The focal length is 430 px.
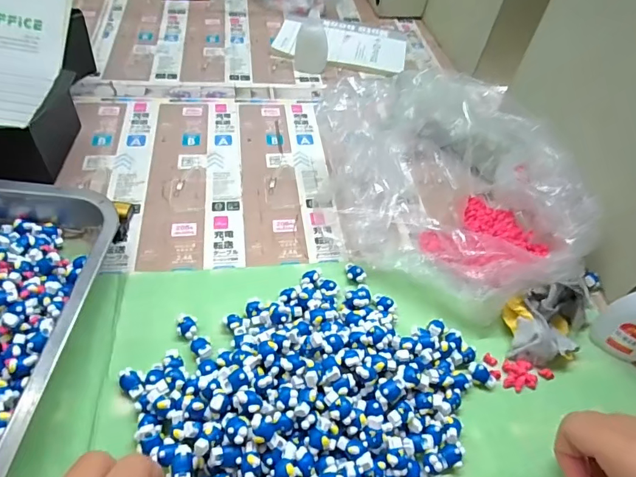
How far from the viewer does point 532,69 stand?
19.94 inches

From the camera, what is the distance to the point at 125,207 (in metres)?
0.401

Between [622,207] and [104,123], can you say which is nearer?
[622,207]

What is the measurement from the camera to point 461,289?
1.182 ft

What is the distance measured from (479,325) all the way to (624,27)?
1.025ft

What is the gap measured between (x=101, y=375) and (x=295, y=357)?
0.140m

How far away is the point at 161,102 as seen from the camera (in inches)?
20.94

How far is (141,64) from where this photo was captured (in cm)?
57.8

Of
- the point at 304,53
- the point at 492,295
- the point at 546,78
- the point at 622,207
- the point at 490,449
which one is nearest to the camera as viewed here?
the point at 490,449

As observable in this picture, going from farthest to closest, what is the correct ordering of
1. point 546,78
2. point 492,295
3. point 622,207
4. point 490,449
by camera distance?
1. point 546,78
2. point 622,207
3. point 492,295
4. point 490,449

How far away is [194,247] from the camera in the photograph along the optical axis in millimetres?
395

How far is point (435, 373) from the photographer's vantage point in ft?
1.039

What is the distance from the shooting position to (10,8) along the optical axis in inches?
16.60

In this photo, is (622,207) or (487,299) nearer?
(487,299)

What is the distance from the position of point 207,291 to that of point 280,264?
7.0 centimetres

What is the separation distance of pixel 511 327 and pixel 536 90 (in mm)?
302

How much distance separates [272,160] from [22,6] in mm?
283

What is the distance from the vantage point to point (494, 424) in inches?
12.41

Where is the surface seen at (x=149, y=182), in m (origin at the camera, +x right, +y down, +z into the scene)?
(-0.173, -0.058, 0.444)

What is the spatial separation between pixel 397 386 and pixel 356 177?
0.206m

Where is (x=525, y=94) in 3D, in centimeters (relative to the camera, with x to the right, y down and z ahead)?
(25.0, -17.4, 52.0)

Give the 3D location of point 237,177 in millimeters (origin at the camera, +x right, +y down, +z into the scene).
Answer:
(-86, -65, 462)

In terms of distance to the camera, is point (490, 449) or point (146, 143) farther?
point (146, 143)
